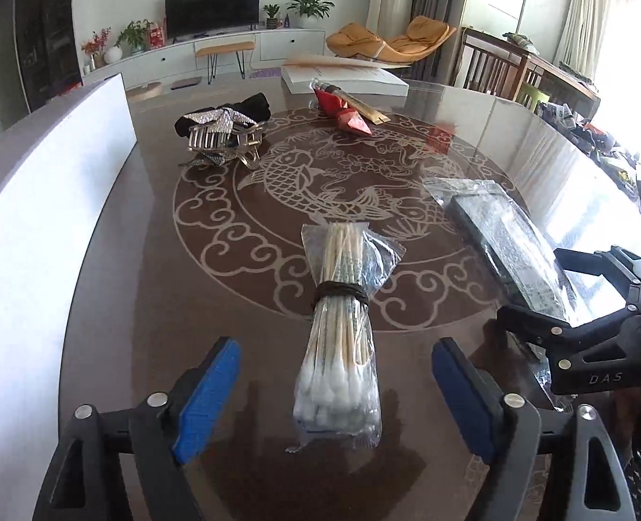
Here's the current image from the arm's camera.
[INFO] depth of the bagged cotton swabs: 12cm
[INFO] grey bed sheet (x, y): Not in this picture
